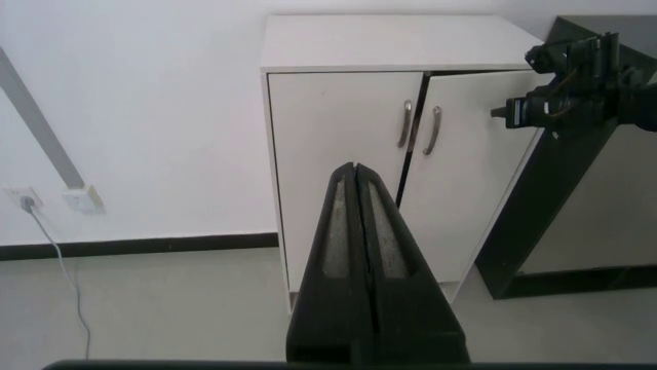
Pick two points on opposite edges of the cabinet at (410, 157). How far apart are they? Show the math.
Physical size ≈ 48.0 cm
Opposite edges: (270, 157), (526, 157)
Size in pixels = 526 - 270 = 256 px
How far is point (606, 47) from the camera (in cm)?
37.6
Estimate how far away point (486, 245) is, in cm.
102.6
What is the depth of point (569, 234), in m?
0.843
